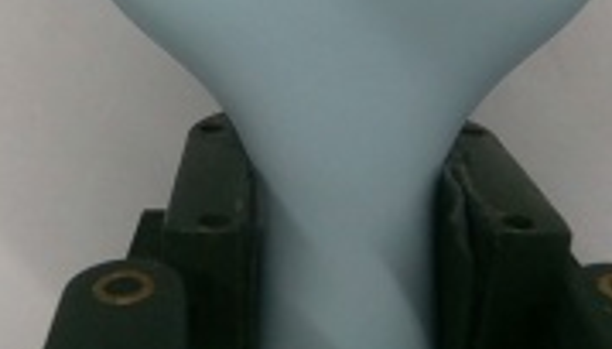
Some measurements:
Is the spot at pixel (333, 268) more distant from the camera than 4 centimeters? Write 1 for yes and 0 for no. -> 1
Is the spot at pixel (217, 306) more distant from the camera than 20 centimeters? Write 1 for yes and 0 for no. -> 0
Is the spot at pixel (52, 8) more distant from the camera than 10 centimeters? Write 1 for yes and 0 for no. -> 1
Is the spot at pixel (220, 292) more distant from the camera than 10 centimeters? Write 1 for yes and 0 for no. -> 0
